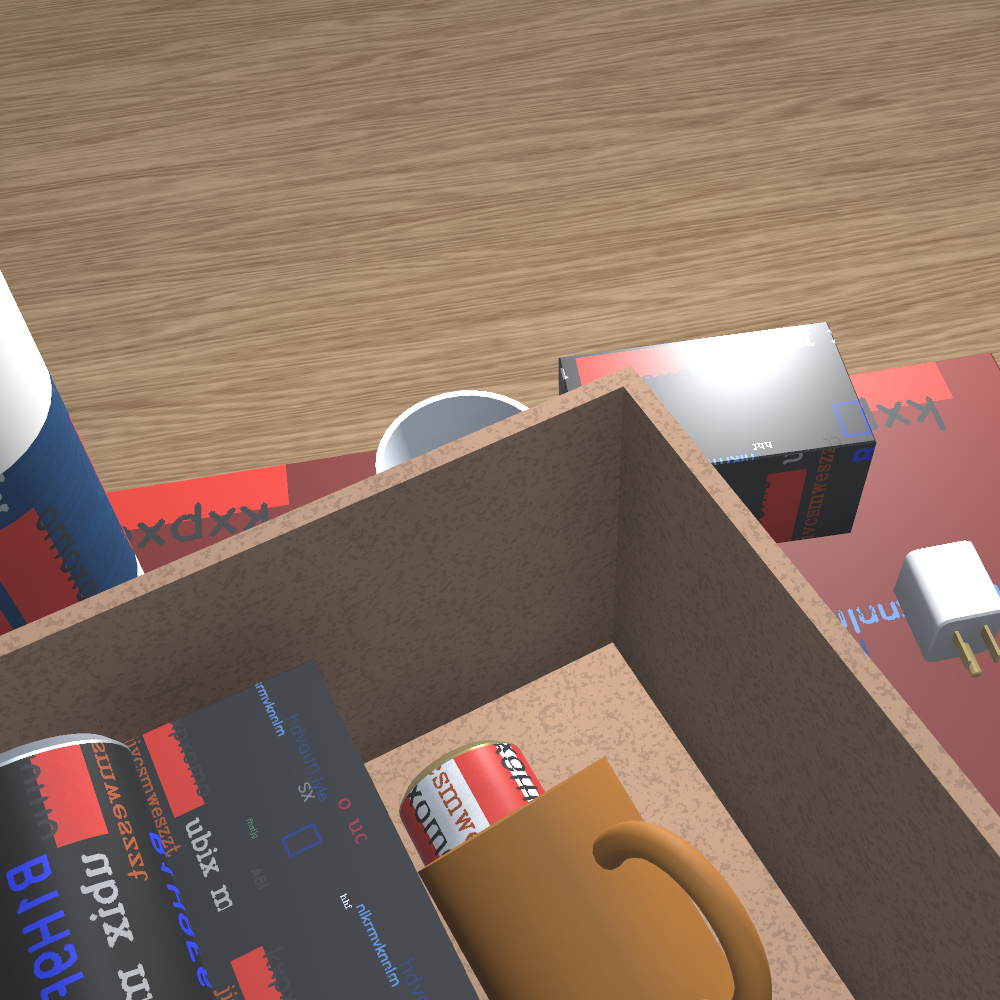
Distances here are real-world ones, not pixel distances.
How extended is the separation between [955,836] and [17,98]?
200.4cm

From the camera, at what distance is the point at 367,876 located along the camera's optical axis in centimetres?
38.0

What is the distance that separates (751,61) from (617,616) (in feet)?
5.36

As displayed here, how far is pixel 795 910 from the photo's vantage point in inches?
19.48

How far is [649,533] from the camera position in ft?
1.55

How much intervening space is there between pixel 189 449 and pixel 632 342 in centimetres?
56.2

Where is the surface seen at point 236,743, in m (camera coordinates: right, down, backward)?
(-0.082, 0.076, -0.406)

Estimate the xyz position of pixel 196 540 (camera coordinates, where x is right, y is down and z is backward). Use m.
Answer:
(-0.144, 0.019, -0.619)

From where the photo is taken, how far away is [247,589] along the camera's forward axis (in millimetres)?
419

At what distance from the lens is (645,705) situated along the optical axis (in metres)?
0.55

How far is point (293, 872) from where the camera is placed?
381 mm

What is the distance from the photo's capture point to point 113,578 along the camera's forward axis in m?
0.53

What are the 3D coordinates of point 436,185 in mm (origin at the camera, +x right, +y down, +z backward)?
(-90, -445, -1839)

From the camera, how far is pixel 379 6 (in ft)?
6.95

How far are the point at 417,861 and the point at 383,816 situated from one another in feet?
0.43

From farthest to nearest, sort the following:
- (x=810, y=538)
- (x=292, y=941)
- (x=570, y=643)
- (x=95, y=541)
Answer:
(x=810, y=538) > (x=570, y=643) > (x=95, y=541) > (x=292, y=941)

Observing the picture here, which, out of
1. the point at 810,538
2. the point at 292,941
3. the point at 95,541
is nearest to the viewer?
the point at 292,941

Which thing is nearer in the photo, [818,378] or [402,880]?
[402,880]

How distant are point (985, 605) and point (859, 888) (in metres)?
0.16

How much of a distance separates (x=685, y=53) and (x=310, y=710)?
5.877ft

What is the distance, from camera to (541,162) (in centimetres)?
185.9

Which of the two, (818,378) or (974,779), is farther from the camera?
(818,378)
